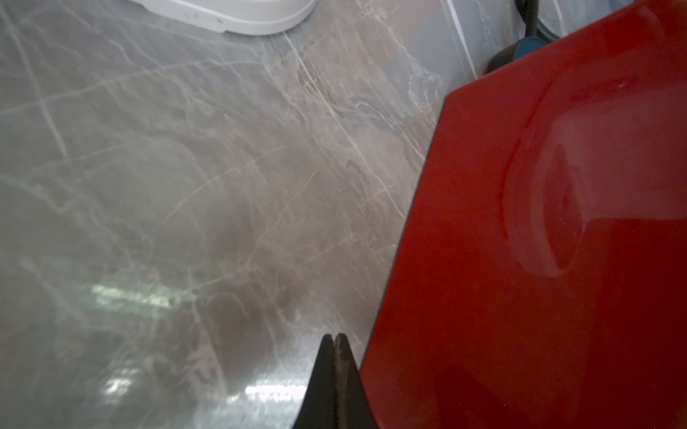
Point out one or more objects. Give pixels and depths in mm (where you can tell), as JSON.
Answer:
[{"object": "grey marble worktop", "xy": [167, 185], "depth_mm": 97}, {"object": "red coffee machine", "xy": [538, 241]}]

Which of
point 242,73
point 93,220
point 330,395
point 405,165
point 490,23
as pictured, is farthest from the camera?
point 490,23

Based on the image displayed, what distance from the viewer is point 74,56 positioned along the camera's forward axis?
8.7cm

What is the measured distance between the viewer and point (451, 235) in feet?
0.363

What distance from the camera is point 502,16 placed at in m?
0.182

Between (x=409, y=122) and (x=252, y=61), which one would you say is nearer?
(x=252, y=61)

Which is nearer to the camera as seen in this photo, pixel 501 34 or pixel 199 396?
pixel 199 396

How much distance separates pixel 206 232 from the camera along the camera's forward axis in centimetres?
10.2

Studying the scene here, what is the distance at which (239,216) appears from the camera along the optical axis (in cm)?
10.7

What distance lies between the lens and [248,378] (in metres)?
0.106

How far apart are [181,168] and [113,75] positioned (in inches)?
1.55

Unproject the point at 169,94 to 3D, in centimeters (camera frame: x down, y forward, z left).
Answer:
(-4.5, 9.8, 6.8)

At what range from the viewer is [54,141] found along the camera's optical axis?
8.5 cm

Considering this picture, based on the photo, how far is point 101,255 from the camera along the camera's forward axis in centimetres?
8.9

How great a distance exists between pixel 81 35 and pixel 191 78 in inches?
1.43

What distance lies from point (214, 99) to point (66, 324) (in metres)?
0.095

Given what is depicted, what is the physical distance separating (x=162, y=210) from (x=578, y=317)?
0.470 ft

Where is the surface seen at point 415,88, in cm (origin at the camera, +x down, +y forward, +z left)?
(-7.0, 14.7, -4.9)
